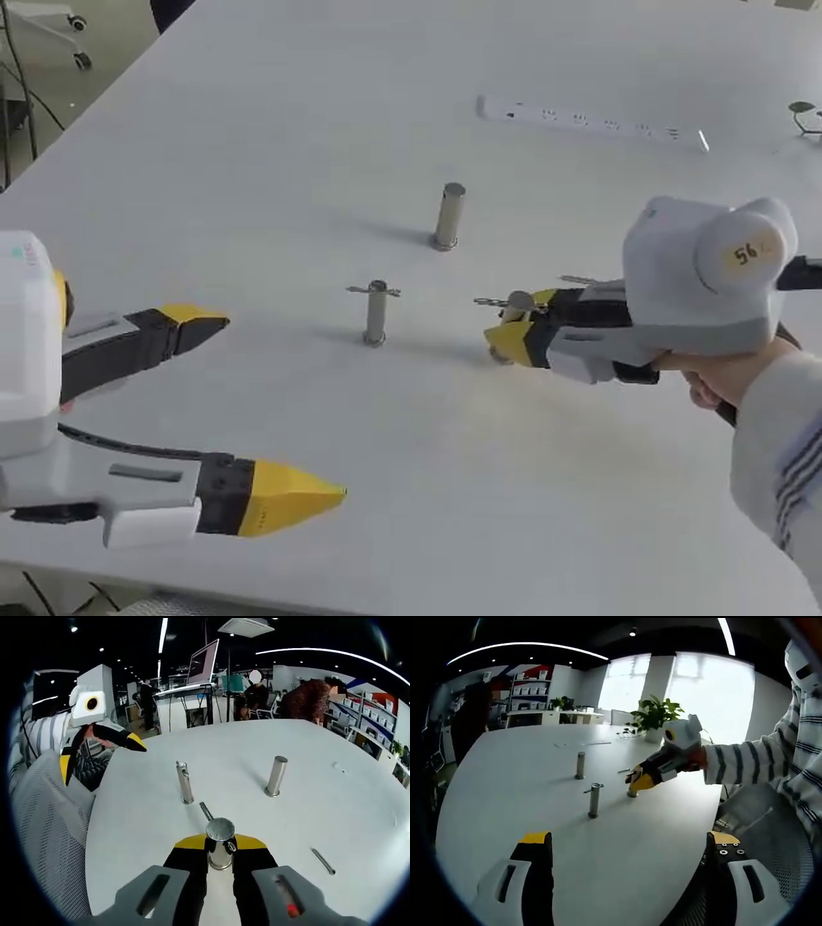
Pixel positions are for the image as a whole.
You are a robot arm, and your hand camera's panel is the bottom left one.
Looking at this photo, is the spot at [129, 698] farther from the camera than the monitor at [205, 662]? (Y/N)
Y
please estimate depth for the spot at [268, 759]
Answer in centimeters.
30 centimeters
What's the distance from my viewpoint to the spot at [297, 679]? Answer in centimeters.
350 centimeters
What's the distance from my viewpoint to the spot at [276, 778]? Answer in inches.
7 inches
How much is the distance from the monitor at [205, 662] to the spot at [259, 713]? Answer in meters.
1.67 meters
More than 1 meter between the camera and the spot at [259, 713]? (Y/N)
Y
